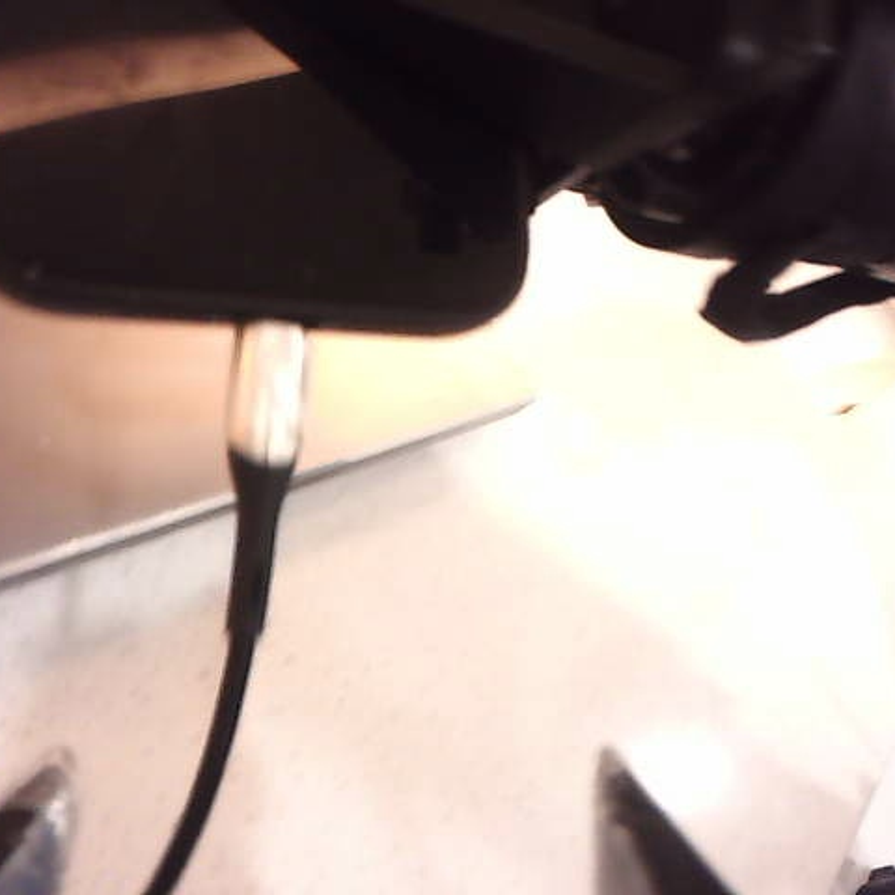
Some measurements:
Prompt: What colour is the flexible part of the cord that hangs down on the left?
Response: Black

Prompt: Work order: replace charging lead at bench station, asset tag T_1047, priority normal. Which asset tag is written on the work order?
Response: The asset tag on the work order is T_1047.

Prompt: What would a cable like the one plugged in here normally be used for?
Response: Charging or transferring data

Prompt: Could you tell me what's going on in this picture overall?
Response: A dark, flat device with rounded corners, which looks like a phone, hangs over a pale surface with a cable plugged into its lower edge. Other dark equipment fills the upper right, and two pointed tips poke in at the bottom. Strong light washes out much of the right side.

Prompt: What about the black phone located at (235,206), within 0.13 m of the jaw tips?
Response: yes

